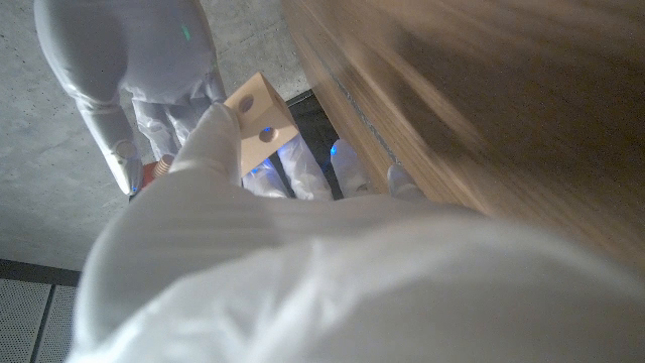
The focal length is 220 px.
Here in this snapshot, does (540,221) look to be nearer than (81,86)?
Yes

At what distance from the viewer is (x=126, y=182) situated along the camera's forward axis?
0.17 metres

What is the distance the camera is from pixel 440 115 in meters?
0.16

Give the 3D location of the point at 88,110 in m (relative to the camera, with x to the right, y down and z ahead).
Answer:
(-0.153, -0.047, 0.150)

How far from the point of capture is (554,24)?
0.259ft

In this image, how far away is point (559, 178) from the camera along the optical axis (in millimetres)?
100

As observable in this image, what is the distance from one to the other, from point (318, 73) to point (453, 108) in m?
0.47

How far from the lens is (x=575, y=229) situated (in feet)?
0.34

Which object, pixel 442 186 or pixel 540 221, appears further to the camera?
pixel 442 186

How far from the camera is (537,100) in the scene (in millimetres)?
95

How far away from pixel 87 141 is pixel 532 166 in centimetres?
112.6

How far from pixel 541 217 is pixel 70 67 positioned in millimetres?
285

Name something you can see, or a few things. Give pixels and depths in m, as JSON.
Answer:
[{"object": "block", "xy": [260, 115], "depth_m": 0.121}]

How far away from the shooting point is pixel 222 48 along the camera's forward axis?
28.31 inches

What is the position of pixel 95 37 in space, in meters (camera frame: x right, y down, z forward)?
(-0.146, -0.091, 0.148)

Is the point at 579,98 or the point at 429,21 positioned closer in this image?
the point at 579,98

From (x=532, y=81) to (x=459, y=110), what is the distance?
4.9 centimetres

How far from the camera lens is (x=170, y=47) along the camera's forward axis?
0.597 ft
